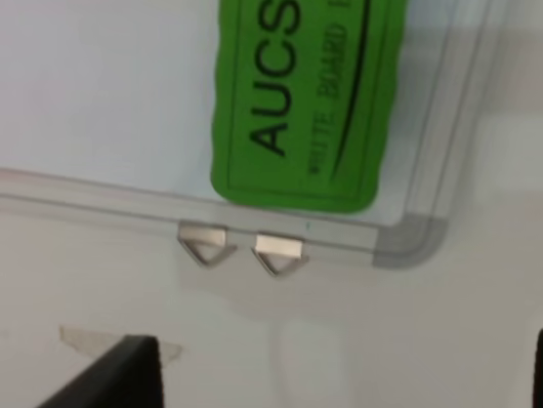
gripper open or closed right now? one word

Open

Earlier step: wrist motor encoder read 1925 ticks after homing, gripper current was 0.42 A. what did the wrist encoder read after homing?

The wrist encoder read 1925 ticks after homing.

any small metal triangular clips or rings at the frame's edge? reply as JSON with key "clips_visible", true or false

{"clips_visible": true}

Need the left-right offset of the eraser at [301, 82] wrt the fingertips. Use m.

left by 0.009 metres

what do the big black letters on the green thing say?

The visible big black letters read AUCS.

